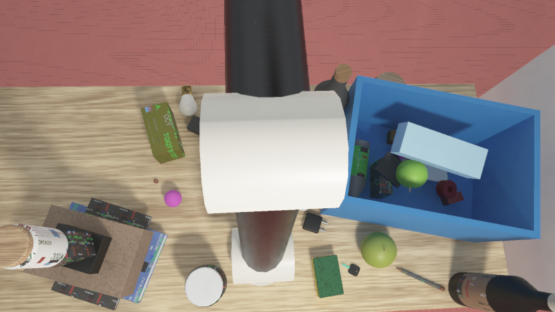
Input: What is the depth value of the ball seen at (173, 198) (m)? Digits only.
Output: 0.874
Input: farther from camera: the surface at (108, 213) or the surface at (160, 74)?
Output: surface at (160, 74)
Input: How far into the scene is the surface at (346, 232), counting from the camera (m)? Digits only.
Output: 0.919
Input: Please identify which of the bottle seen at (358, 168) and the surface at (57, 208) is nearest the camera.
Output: surface at (57, 208)
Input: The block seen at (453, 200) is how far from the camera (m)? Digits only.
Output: 0.920
